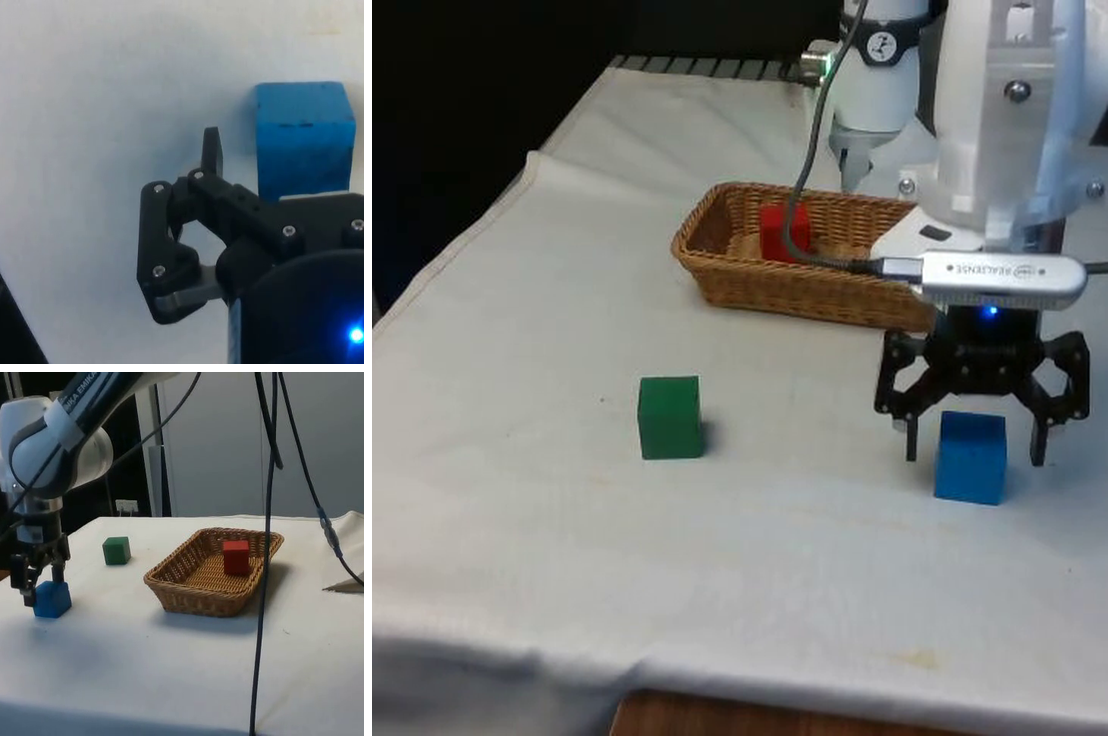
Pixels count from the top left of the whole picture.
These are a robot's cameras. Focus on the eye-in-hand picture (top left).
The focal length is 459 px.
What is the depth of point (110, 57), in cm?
26.3
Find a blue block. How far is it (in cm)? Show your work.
Position in the image: (304, 137)
Opposite edges: (255, 141), (354, 138)
Span in the image = √((354 - 255)² + (141 - 138)²) = 99 px
Actual span ≈ 4.7 cm
Distance from the camera = focal length × actual span / span in the image = 459 × 4.7 / 99 = 21.8 cm
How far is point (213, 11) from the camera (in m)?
0.246
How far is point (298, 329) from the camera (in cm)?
10.5
